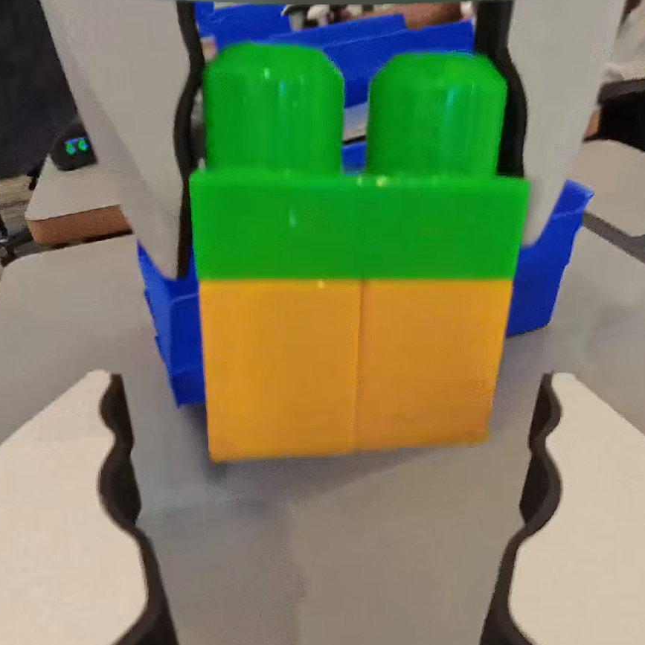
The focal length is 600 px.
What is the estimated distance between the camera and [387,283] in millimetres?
121

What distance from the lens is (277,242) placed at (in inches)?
4.57

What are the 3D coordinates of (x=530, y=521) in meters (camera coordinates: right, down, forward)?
(0.035, 0.034, 0.096)

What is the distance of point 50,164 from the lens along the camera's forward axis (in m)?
0.94

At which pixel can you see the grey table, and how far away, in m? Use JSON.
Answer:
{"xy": [315, 587], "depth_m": 0.282}

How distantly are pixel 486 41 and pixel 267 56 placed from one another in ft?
0.14

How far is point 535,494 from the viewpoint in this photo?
0.10 meters

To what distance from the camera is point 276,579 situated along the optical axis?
28.9 centimetres

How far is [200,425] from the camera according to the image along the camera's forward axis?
15.94 inches

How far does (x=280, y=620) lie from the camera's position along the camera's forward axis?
0.27 meters

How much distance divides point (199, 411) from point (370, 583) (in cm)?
18.9

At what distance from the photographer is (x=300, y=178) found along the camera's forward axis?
0.11 m

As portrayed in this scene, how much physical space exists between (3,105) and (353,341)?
207 mm

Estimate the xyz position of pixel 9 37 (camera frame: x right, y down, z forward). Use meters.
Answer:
(-0.114, -0.101, 0.240)
